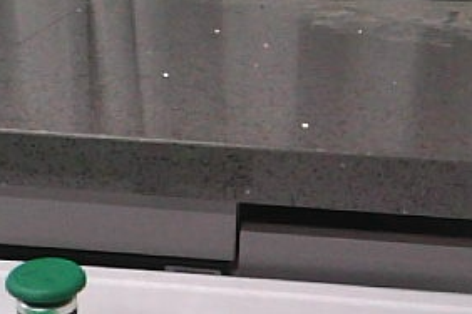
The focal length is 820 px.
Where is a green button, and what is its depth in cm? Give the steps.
Position in the image: (44, 281)
Edges: (5, 282), (84, 282)
Span in the image = 84 − 5 = 79 px
Actual span ≈ 3.7 cm
Distance = focal length × actual span / span in the image = 820 × 3.7 / 79 = 38.4 cm
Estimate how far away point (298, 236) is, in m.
0.551
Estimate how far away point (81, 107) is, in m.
0.580
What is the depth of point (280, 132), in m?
0.544
